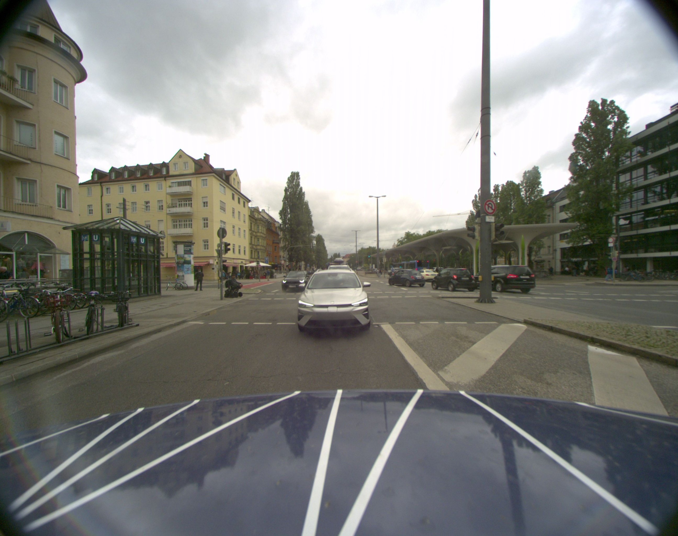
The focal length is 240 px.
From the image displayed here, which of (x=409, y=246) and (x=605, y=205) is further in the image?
(x=409, y=246)

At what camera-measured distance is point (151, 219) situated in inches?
1632

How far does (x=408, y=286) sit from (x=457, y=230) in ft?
53.7

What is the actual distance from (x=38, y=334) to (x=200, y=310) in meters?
4.33

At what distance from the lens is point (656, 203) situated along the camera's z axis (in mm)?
33817

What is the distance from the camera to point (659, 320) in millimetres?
7040

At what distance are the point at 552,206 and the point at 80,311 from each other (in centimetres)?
7641

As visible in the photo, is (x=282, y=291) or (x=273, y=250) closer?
(x=282, y=291)

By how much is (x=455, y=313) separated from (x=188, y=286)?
68.0ft

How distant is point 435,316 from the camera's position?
7.91m

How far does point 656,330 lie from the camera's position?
588cm

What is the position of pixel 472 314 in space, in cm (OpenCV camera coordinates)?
(442, 146, 795)

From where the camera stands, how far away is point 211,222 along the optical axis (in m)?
39.4

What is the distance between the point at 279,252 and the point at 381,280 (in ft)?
174

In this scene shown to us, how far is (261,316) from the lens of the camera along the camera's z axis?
28.8 feet

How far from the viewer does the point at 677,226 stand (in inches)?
1237

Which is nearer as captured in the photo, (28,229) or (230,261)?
(28,229)

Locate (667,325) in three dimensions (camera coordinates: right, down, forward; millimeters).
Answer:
(8802, 1480, 6414)

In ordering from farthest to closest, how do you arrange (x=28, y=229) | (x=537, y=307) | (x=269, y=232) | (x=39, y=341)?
(x=269, y=232) > (x=28, y=229) > (x=537, y=307) > (x=39, y=341)

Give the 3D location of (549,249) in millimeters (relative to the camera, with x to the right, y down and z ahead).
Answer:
(50432, -5112, 57290)

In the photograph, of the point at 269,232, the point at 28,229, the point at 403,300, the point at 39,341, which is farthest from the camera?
the point at 269,232

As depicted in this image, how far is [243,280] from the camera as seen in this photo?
38.7 metres

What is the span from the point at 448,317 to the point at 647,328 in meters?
4.62
